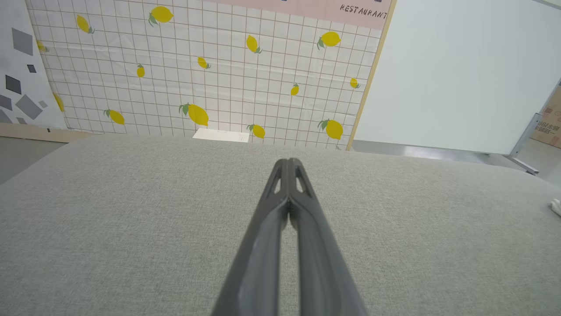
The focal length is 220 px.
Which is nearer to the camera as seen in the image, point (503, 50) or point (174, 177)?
point (174, 177)

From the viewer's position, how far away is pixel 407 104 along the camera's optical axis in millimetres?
1069

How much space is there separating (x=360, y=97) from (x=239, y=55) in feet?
1.686

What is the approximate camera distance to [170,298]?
0.170 m

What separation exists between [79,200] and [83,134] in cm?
92.5

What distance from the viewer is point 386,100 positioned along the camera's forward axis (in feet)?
3.456

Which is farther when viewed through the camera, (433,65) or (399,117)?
(399,117)

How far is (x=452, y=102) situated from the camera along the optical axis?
1075mm

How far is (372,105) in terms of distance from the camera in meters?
1.065

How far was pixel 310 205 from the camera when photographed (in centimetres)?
7.7

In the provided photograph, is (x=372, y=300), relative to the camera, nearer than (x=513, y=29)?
Yes

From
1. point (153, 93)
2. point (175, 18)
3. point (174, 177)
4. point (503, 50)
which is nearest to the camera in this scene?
point (174, 177)

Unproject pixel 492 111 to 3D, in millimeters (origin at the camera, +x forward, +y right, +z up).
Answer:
(1108, 1163, 212)

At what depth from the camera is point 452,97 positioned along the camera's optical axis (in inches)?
41.66

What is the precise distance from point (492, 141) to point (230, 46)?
5.055 feet

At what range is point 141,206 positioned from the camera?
248 mm

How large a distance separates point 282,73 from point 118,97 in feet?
2.181

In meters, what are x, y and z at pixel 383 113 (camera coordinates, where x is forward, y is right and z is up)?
(1.090, 0.535, 0.189)

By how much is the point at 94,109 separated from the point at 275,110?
758 millimetres

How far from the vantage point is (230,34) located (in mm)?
744

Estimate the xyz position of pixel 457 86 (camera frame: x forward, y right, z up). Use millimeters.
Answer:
(1031, 889, 319)

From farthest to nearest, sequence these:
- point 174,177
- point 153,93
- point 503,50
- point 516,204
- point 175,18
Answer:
point 503,50 → point 153,93 → point 175,18 → point 516,204 → point 174,177

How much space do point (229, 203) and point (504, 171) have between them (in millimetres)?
634
